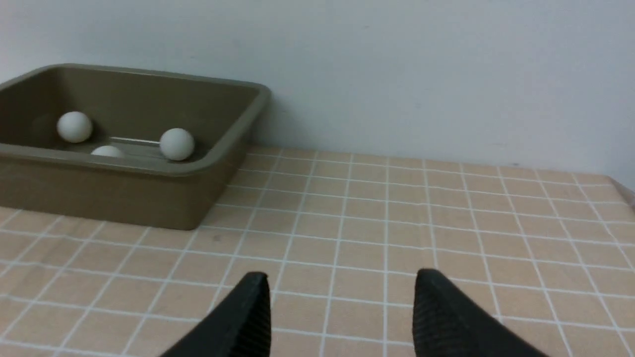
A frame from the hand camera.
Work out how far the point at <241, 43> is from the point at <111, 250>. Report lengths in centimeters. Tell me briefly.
Roughly 28.8 cm.
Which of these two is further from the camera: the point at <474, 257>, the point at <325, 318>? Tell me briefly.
The point at <474, 257>, I'd say.
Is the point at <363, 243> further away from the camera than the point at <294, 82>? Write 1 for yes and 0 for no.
0
